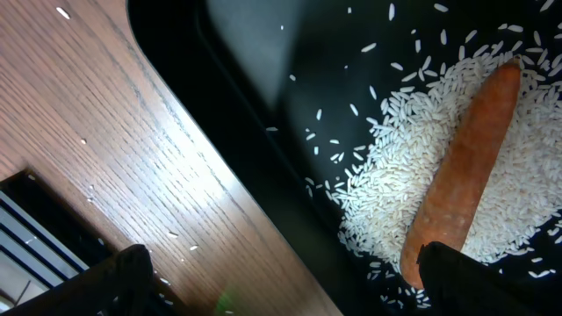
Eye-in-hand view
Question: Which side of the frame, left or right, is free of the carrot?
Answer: Left

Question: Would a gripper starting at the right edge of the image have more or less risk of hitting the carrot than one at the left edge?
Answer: More

